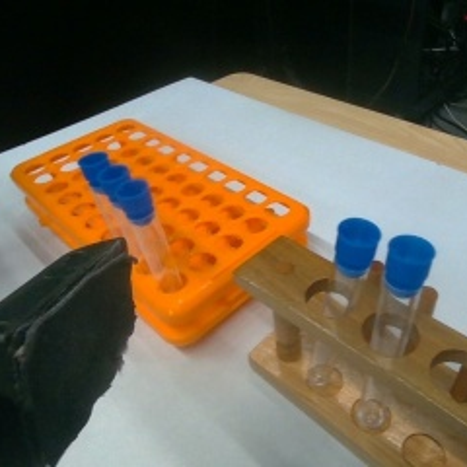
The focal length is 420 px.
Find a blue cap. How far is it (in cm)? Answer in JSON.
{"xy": [360, 234], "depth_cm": 15.5}
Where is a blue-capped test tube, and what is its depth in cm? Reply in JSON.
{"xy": [411, 251], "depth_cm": 14.6}
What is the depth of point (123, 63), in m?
1.212
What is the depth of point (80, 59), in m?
1.103
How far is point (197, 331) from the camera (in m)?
0.255
